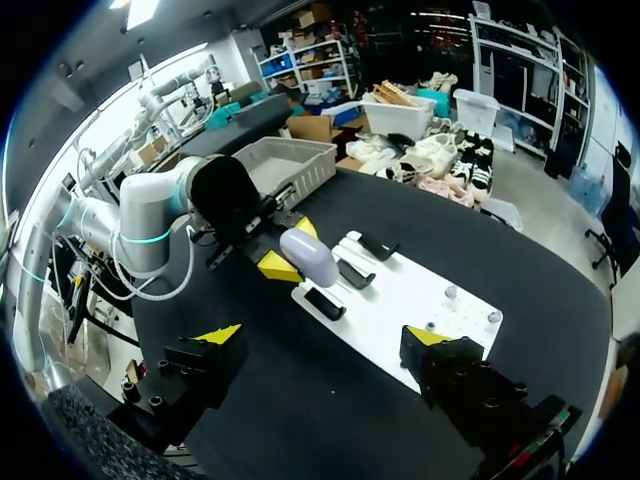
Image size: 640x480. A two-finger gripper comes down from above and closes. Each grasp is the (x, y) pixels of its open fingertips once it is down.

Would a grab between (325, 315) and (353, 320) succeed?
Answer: No

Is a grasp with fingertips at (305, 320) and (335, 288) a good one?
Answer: Yes

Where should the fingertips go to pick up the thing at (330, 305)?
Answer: [[317, 320], [336, 298]]

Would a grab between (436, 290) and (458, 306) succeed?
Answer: Yes

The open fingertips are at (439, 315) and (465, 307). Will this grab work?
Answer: No

